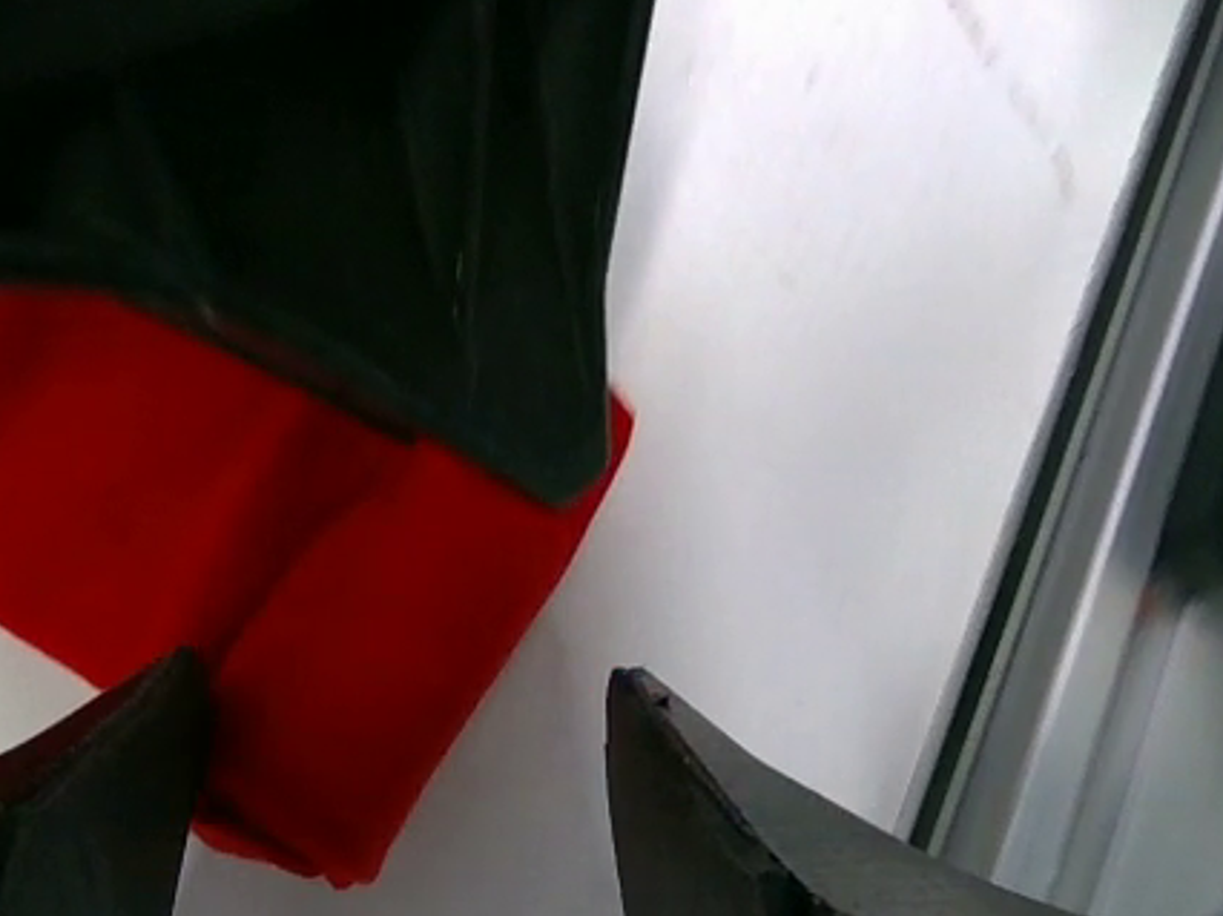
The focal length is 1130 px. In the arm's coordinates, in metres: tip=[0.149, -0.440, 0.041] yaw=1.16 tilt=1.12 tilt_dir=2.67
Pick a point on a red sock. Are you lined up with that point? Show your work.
Red sock: at (150, 535)
Going straight down, the gripper lands at: (401, 690)
Offset right in the image ≈ -0.036 m
Offset up in the image ≈ 0.023 m
Image right, in the arm's axes = (cos(yaw), sin(yaw)) = (cos(1.16), sin(1.16)) = (0.399, 0.917)
Image up, in the arm's axes = (-sin(yaw), cos(yaw)) = (-0.917, 0.399)
Move = offset right · image right + offset up · image up = -0.036 · (0.399, 0.917) + 0.023 · (-0.917, 0.399) = (-0.035, -0.024) m
Target = tip + move = (0.149, -0.440) + (-0.035, -0.024) = (0.114, -0.464) m
Length of the move = √((-0.035)² + (-0.024)²) = 0.042 m
Lined up (within 0.02 m)? 0.042 ≥ 0.02, so no
